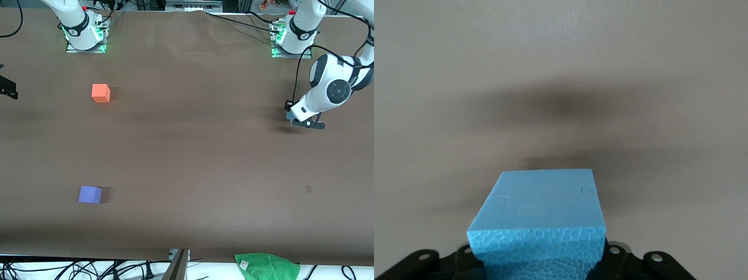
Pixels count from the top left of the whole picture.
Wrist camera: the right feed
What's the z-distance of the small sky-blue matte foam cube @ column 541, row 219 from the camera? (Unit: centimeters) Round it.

Its depth is about 10 cm.

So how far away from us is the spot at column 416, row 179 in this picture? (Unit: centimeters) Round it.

The camera is 20 cm from the spot at column 416, row 179.

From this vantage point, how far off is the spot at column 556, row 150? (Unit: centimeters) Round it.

That's 19 cm.

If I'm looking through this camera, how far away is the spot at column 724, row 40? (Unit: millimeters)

About 159 mm from the camera.

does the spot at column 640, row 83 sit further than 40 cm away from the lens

no

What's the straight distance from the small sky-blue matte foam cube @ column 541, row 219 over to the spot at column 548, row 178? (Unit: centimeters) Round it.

Looks like 4 cm.

